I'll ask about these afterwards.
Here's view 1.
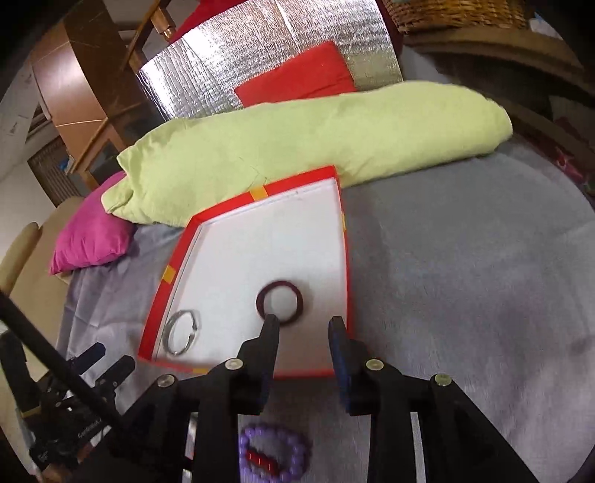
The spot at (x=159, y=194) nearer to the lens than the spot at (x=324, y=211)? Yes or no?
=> No.
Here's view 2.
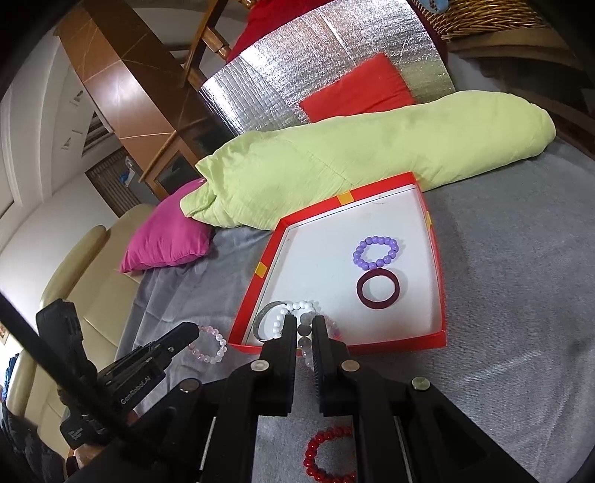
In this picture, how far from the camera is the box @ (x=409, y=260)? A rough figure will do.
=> Approximately 24 centimeters.
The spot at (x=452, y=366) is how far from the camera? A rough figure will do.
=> Approximately 14 centimeters.
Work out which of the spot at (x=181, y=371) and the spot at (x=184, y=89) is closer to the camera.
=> The spot at (x=181, y=371).
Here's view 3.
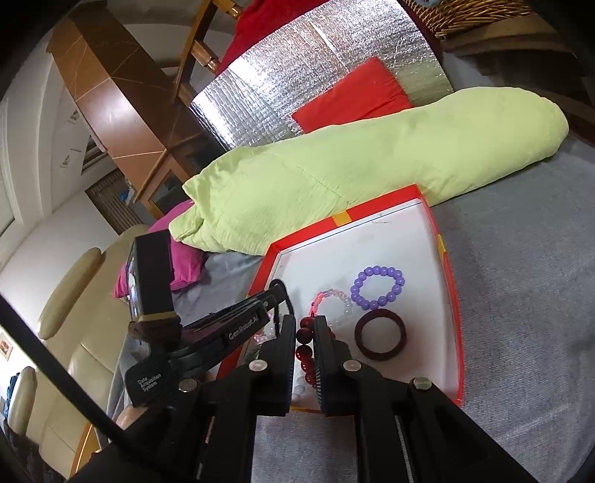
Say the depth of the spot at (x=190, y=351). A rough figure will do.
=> Approximately 12 centimeters.
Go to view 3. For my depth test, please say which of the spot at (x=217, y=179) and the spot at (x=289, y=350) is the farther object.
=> The spot at (x=217, y=179).
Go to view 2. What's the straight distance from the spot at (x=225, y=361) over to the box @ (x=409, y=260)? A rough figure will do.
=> Approximately 28 centimeters.
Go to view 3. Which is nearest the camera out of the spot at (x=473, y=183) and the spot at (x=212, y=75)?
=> The spot at (x=473, y=183).
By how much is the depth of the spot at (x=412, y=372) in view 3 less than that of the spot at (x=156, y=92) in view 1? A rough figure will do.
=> 49 centimeters.
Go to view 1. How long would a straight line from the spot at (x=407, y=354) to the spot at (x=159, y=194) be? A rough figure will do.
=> Approximately 45 centimeters.
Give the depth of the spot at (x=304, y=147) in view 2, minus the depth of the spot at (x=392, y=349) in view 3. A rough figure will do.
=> 21 centimeters.
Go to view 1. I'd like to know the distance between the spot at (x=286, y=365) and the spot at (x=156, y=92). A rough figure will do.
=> Approximately 113 centimeters.
